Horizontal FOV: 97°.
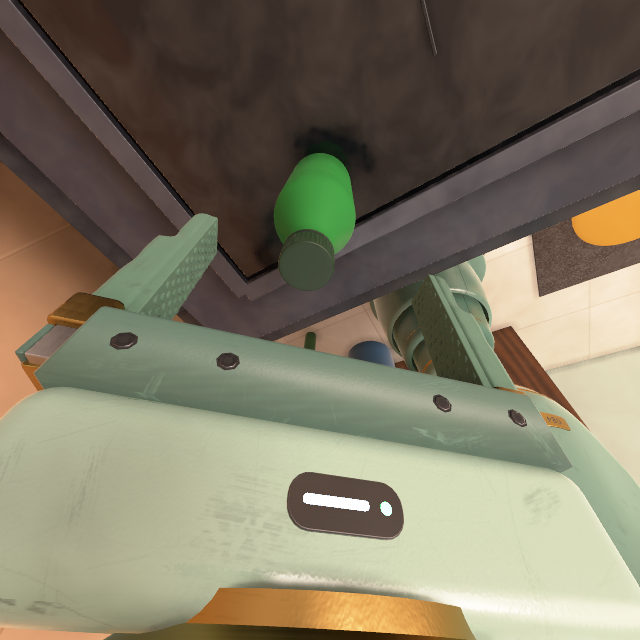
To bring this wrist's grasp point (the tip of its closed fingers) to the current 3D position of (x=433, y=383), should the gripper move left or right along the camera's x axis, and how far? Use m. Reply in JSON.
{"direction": "right", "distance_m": 0.027}

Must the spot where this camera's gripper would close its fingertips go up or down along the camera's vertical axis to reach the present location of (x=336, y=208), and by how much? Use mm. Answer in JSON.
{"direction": "up", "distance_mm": 45}

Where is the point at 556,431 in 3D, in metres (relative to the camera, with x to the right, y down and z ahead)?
(0.382, 0.180, 0.453)

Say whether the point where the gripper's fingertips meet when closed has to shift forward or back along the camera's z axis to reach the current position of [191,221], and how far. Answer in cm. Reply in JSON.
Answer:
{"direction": "back", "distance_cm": 2.5}

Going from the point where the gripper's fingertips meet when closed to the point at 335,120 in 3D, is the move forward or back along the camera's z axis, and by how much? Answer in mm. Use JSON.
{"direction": "forward", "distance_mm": 108}

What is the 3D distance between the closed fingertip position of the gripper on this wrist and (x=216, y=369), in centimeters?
10.3

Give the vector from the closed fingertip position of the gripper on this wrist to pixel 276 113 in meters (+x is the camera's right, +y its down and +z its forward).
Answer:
(-0.042, -0.159, 0.107)

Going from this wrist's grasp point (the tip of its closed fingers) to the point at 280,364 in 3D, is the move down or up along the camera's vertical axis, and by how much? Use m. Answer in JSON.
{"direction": "down", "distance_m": 0.040}

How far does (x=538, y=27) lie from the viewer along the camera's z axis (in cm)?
21.5

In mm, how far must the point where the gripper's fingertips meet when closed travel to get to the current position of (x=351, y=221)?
74

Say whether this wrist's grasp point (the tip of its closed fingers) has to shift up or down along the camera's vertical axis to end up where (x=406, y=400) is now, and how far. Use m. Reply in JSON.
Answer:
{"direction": "down", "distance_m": 0.049}

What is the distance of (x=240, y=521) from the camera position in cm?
3.9

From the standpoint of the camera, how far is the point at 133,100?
256 millimetres

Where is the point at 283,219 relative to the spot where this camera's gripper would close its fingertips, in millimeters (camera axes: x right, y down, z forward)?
(-27, -39, 43)

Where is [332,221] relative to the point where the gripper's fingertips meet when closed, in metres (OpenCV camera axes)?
(0.006, -0.034, 0.034)

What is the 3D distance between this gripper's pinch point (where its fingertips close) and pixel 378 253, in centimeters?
23.6

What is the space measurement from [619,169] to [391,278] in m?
0.255

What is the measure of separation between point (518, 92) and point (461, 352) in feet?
0.883

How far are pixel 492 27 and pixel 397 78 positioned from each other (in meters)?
0.074

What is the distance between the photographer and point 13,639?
511 mm
